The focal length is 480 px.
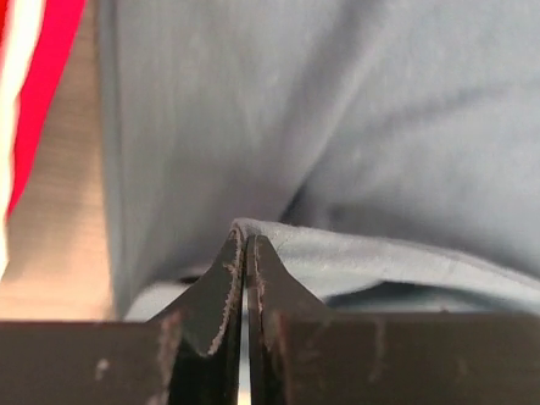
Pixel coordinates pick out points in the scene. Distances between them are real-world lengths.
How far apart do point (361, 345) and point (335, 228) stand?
0.671ft

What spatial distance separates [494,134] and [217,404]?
0.235 metres

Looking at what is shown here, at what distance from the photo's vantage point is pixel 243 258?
123mm

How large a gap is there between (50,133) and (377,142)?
14.6 cm

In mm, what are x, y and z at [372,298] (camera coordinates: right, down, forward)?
(51, 48, 243)

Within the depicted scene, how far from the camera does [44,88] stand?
0.180 meters

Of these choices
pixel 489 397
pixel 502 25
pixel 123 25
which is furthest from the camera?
pixel 502 25

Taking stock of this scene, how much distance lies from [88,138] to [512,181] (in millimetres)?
215

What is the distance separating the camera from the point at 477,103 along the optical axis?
0.239 meters

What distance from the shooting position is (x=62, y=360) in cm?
3.1

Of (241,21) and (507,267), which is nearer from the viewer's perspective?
(241,21)

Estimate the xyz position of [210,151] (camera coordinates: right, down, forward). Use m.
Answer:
(-0.026, -0.022, 0.210)

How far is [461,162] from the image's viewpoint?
0.245 metres

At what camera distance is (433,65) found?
22.7 cm

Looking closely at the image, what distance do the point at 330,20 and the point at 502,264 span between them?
0.545 ft

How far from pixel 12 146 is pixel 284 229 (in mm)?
110

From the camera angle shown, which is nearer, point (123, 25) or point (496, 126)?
point (123, 25)

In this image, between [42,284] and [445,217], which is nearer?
[42,284]

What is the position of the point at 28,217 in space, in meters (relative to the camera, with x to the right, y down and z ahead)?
(-0.101, 0.006, 0.198)

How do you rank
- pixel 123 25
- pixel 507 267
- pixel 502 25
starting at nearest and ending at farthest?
pixel 123 25, pixel 502 25, pixel 507 267

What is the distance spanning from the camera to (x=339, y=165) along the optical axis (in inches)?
8.95

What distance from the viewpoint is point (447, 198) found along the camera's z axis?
0.249 meters

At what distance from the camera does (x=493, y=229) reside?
0.860 feet
